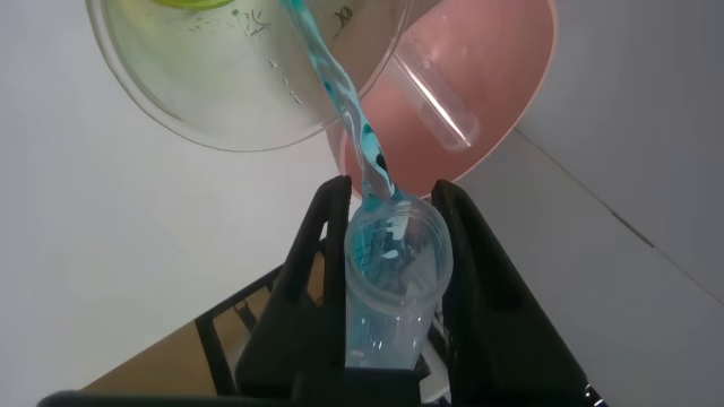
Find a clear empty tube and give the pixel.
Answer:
(436, 102)

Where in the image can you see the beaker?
(226, 113)

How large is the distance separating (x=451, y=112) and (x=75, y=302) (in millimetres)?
317

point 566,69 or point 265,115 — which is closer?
point 265,115

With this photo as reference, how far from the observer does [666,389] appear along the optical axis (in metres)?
0.35

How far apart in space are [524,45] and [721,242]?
0.21 m

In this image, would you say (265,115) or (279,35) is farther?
(265,115)

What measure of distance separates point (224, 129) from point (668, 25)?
275mm

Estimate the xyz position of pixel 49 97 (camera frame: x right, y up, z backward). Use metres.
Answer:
(-0.143, 0.051, -0.168)

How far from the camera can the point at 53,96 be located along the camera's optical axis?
168 millimetres

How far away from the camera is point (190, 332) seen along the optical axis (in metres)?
1.12

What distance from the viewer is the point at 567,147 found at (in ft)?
1.17

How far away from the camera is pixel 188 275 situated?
0.32 meters

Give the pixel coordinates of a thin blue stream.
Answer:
[334,92]

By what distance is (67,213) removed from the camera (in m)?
0.21

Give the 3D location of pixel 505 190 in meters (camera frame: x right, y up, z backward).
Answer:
(0.181, 0.021, -0.455)

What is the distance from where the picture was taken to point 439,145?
0.916ft

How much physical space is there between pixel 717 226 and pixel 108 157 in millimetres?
406

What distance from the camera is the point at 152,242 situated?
0.879 ft

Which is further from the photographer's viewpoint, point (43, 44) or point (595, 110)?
point (595, 110)
